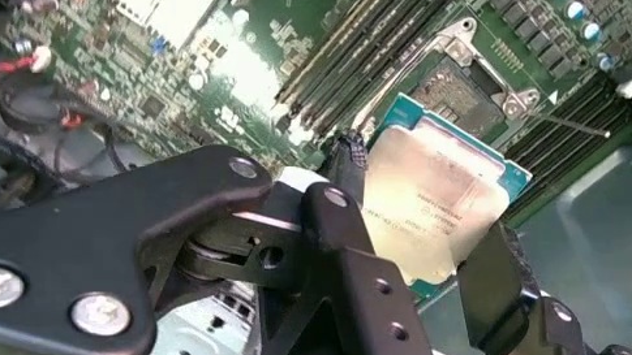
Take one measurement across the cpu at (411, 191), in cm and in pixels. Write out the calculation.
Physical span ≈ 4.1 cm
Opposite edges: (367, 163), (481, 236)
Span in the image = √((481 - 367)² + (236 - 163)²) = 135 px
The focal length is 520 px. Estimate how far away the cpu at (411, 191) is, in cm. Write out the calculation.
Depth = focal length · physical span / span in the image = 520 · 4.1 / 135 = 15.8 cm
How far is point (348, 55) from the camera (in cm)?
28.9
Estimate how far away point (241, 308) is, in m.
0.313
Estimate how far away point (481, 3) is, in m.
0.276
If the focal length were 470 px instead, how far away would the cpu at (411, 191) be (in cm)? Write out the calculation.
Depth = focal length · physical span / span in the image = 470 · 4.1 / 135 = 14.3 cm
